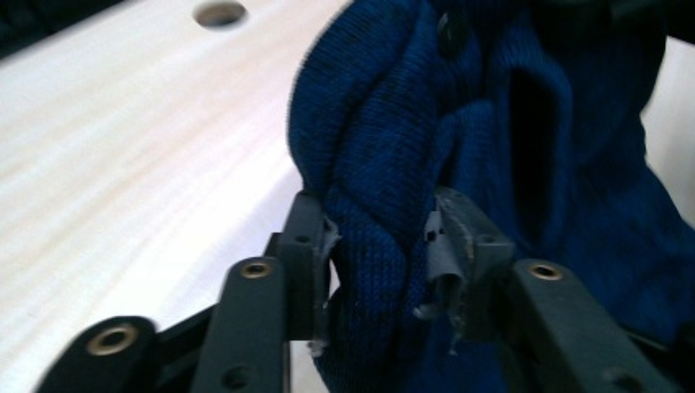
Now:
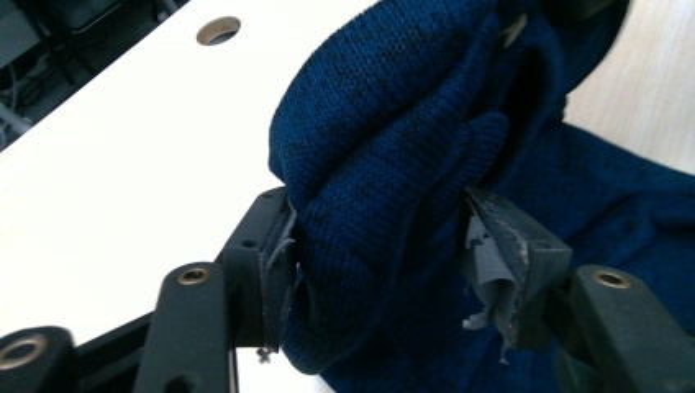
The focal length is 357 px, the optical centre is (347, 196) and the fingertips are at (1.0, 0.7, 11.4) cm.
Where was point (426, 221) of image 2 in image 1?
[505, 309]
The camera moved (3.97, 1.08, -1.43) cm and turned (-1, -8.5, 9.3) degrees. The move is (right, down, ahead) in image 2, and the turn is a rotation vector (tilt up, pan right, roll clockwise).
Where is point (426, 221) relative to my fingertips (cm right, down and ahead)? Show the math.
In image 1: (505, 309)
Lens distortion: small
With the camera's turn undone = (505, 309) rotated by (1, 8.5, -9.3) degrees = (590, 278)
Shift in x = 590 - 426 = 164 px
Pixels from centre = 590 - 347 = 243 px
Depth = (focal length × move right - pixels from centre × move ahead) / shift = (357 × 3.97 - 243 × (-1.43)) / 164 = (1417.29 - (-347.49)) / 164 = 1764.78 / 164 = 10.8 cm
Right of the camera = (x - centre x) × depth / focal length = (426 - 347) × 10.8 / 357 = 2.4 cm
Down from the camera = (y - centre y) × depth / focal length = (221 - 196) × 10.8 / 357 = 0.8 cm
Offset = (right, down, depth) - fingertips = (2.4, 0.8, 10.8) - (1.0, 0.7, 11.4) = (1.4, 0.1, -0.6) cm
If I closed now, would that point be between the fingertips? yes
